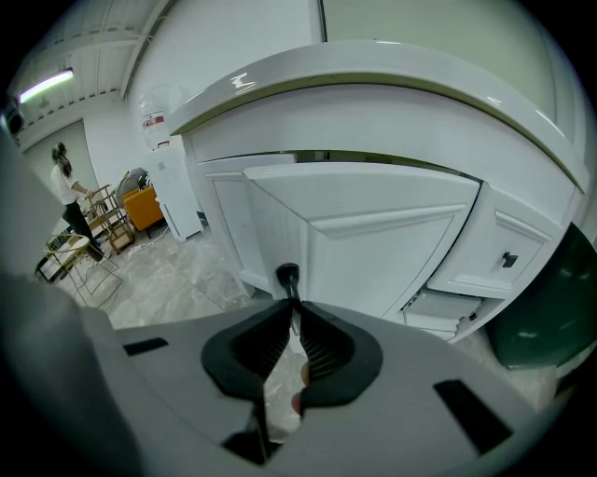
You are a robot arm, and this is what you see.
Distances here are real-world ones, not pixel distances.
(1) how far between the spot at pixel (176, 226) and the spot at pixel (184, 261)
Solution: It's about 0.383 meters.
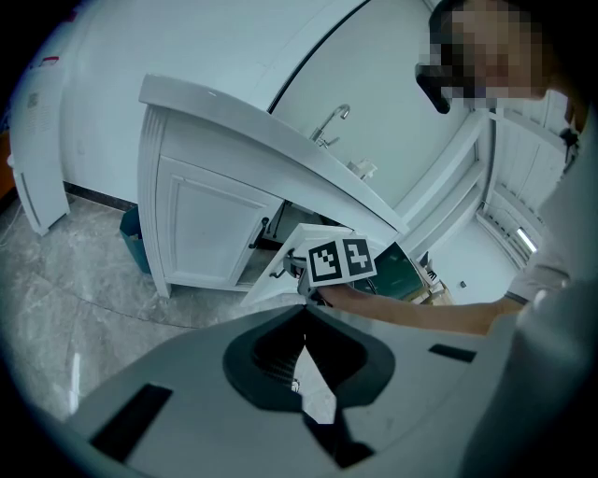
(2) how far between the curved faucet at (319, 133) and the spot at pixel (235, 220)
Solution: It's about 0.579 meters.
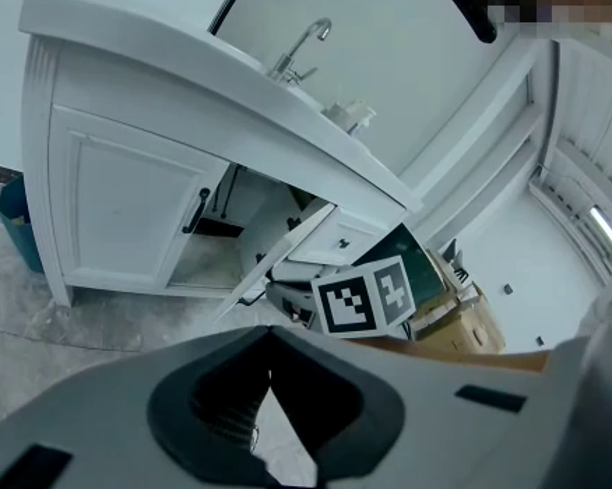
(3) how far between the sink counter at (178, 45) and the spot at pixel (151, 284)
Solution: It's about 0.572 meters.
